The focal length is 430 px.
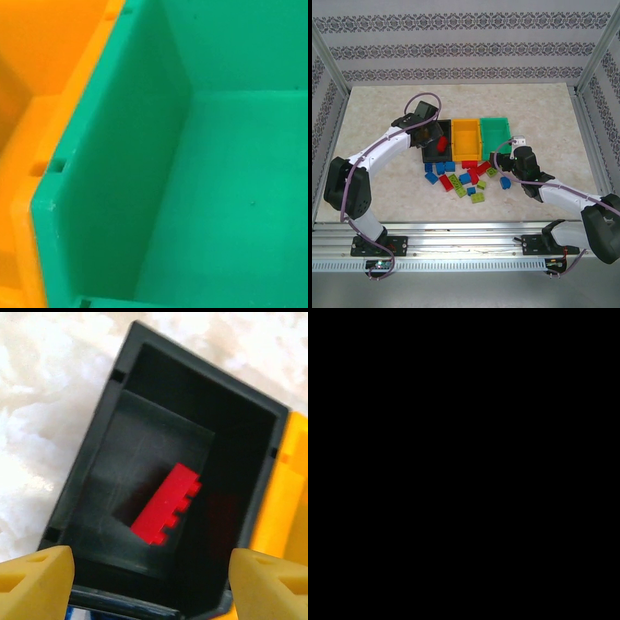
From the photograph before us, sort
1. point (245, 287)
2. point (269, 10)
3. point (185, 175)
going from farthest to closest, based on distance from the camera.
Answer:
point (185, 175) → point (269, 10) → point (245, 287)

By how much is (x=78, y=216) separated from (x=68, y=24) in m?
0.146

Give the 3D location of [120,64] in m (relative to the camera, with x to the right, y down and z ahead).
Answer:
(-0.013, -0.038, 0.191)

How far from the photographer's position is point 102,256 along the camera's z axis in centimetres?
17.7

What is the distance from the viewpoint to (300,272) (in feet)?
0.603

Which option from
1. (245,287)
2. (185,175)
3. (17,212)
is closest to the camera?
(17,212)

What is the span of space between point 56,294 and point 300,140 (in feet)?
0.478

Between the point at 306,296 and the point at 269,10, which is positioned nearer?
the point at 306,296

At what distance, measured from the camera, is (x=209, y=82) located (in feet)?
0.878

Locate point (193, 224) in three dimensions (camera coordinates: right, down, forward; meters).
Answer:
(0.020, 0.036, 0.218)

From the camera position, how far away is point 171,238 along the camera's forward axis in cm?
21.7

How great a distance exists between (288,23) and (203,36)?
0.049 m

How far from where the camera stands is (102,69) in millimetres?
189

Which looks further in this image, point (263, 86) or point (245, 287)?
point (263, 86)

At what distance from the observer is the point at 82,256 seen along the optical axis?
0.165 m

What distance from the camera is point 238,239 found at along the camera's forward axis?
204 millimetres

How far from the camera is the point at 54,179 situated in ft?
0.519

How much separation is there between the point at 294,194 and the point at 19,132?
7.40 inches

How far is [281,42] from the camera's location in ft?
0.746

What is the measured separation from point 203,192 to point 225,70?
0.077 metres

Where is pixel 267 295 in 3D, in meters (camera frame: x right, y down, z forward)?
(0.050, 0.063, 0.183)

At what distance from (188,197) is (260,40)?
93mm

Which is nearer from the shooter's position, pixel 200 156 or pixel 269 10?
pixel 269 10
